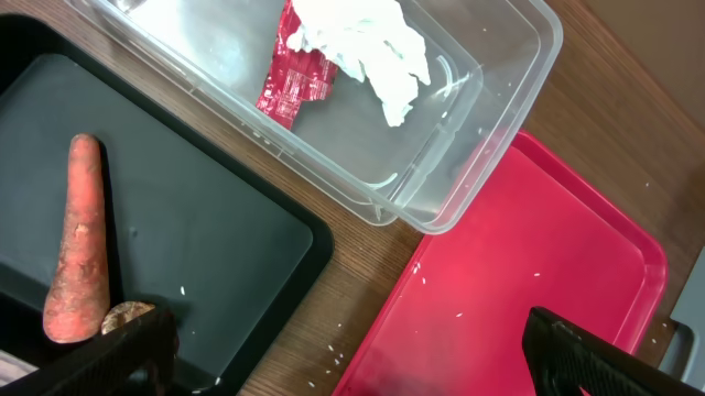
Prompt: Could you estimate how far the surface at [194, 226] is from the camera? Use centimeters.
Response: 28.9 centimetres, roughly.

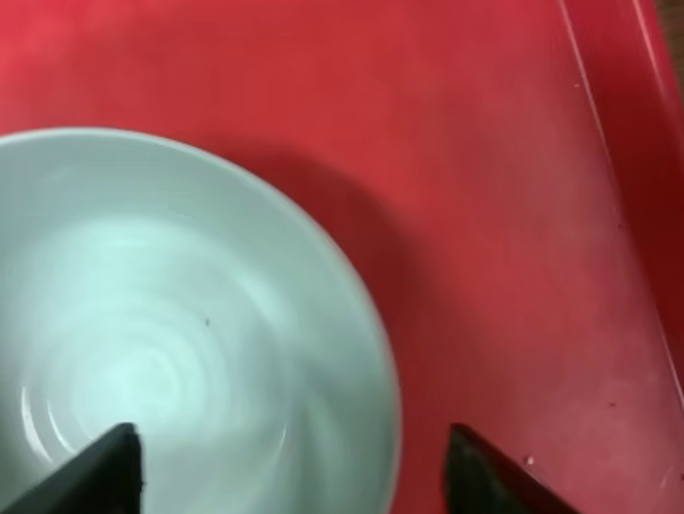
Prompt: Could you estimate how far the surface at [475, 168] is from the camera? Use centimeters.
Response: 15.9 centimetres, roughly.

